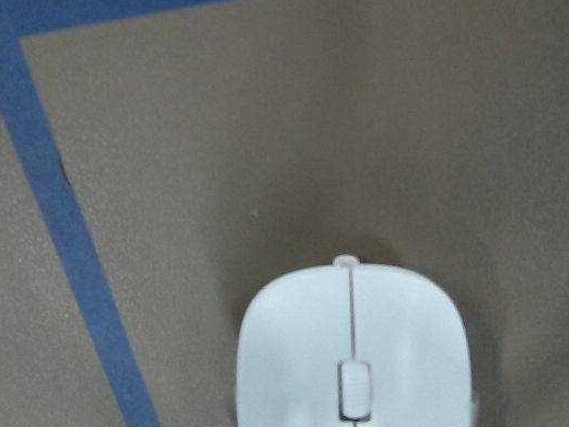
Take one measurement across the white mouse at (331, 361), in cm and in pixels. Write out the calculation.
True size ≈ 5.7 cm
Endpoints: (237, 361), (468, 361)
Size in the image = 468 - 237 = 231 px
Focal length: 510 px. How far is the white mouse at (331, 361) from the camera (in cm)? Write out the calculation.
Distance from the camera = focal length · true size / size in the image = 510 · 5.7 / 231 = 12.6 cm
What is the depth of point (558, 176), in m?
0.12
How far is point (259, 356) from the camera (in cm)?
12.4
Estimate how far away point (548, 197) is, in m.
0.13
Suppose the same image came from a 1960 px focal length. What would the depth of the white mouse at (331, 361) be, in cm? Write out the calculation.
Distance from the camera = focal length · true size / size in the image = 1960 · 5.7 / 231 = 48.4 cm
